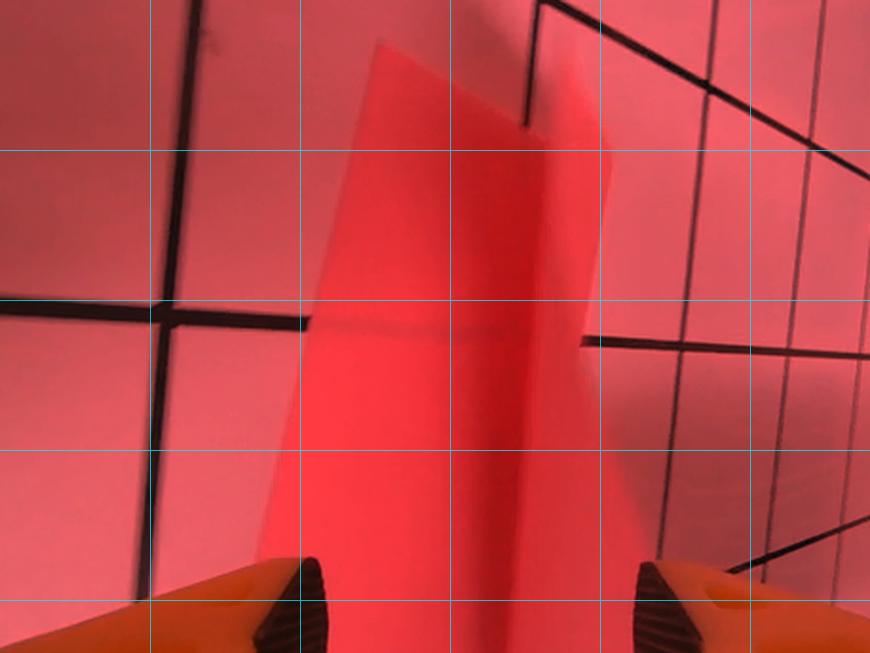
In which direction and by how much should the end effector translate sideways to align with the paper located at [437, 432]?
left 11 millimeters
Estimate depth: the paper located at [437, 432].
204 millimeters
